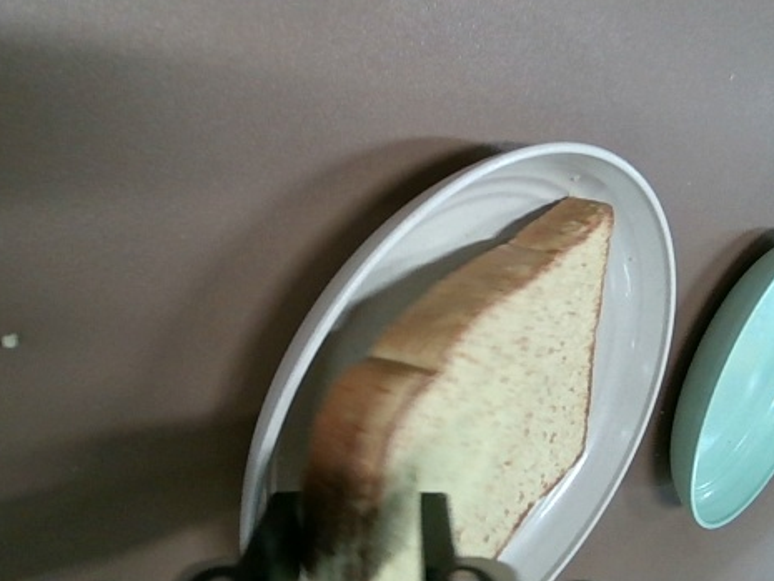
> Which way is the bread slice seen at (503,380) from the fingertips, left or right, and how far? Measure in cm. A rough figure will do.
right: 4 centimeters
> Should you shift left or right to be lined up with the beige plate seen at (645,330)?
right
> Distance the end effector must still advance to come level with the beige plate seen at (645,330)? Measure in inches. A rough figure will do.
5 inches
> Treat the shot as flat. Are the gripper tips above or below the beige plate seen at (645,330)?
below
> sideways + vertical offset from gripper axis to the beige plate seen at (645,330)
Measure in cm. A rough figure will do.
right: 12 centimeters; up: 3 centimeters
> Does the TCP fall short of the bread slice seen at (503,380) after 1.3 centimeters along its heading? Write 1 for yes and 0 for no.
1
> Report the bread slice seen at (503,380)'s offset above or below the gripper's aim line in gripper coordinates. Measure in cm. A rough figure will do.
up: 3 centimeters
